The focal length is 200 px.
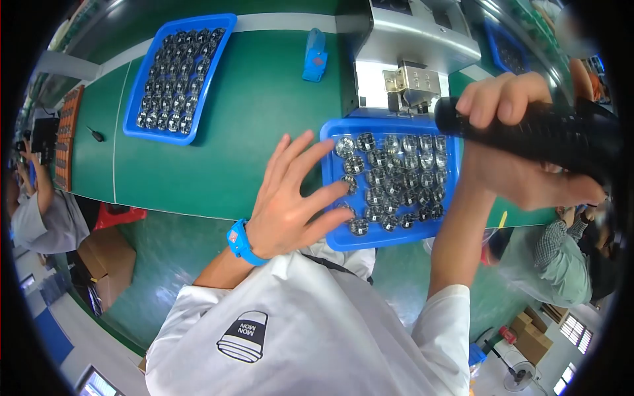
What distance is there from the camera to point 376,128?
250 millimetres

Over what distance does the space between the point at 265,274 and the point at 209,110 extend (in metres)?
0.25

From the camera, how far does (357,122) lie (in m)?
0.24

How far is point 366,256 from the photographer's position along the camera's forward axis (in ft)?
1.56

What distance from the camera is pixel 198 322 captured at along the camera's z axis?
174 millimetres

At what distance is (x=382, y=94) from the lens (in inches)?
7.08

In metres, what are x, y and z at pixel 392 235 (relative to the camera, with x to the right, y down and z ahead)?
(0.108, 0.059, 0.281)

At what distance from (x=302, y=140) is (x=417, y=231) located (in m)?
0.22

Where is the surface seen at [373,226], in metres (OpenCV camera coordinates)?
(0.078, 0.044, 0.277)

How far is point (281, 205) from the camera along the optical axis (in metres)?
0.20

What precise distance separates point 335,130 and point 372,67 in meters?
0.09

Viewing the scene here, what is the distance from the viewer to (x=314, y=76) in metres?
0.23

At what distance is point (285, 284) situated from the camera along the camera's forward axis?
0.923ft

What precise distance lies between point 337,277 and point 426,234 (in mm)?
176

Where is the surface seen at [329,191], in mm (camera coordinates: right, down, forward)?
(10, -5, 207)

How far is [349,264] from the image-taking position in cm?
43.3
